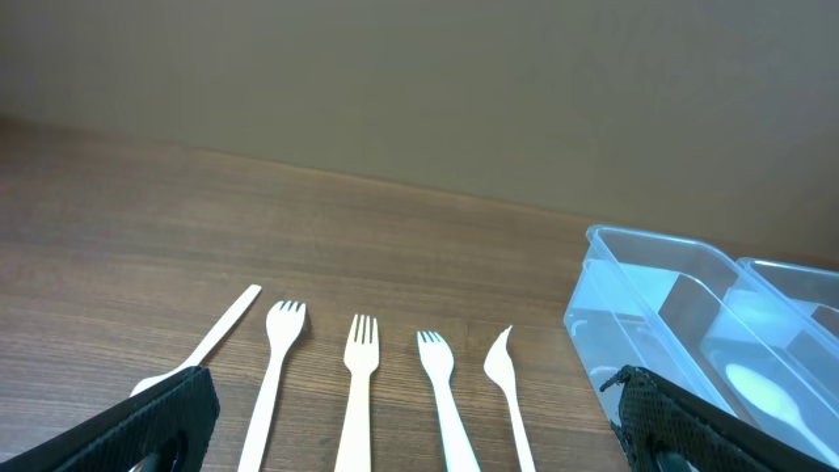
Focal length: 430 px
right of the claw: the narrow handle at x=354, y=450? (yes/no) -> no
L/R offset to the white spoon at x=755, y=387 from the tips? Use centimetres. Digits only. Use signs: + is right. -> 27.8
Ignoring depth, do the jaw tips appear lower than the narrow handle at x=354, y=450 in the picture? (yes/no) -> no
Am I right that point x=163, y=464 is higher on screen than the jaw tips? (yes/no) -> no
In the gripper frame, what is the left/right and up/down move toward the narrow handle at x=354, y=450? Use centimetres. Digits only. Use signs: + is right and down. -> (-3.9, 15.8)
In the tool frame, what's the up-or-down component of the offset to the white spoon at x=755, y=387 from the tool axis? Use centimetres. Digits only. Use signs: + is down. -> 19.3
